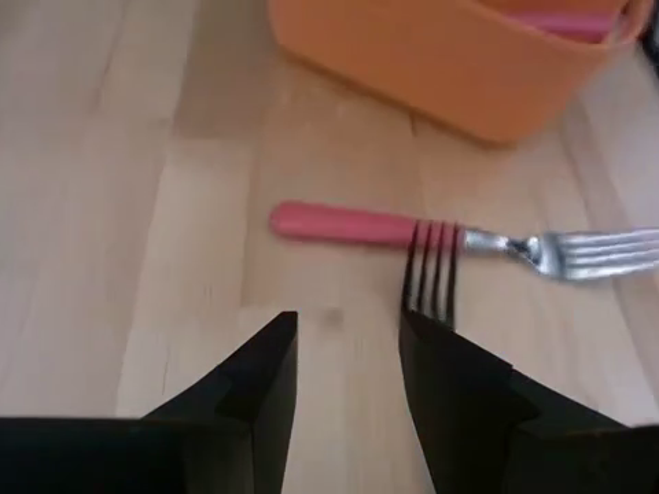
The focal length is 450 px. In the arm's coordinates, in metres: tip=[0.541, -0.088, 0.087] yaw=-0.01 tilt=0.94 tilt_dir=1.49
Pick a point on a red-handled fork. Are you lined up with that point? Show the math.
Red-handled fork: pixel (467, 238)
Going straight down, the gripper lands at: (311, 415)
Offset right in the picture ≈ 0.078 m
Offset up in the picture ≈ 0.085 m
Picture right, in the arm's axes = (cos(yaw), sin(yaw)) = (cos(-0.01), sin(-0.01)) = (1.000, -0.010)
Picture up, in the arm's axes = (-sin(yaw), cos(yaw)) = (0.010, 1.000)
Move = offset right × picture right + offset up × picture up = 0.078 × (1.000, -0.010) + 0.085 × (0.010, 1.000) = (0.079, 0.084) m
Goal = tip + move = (0.541, -0.088) + (0.079, 0.084) = (0.620, -0.004) m
Distance to move = √(0.079² + 0.084²) = 0.115 m
Lined up (within 0.02 m)? 0.115 ≥ 0.02, so no
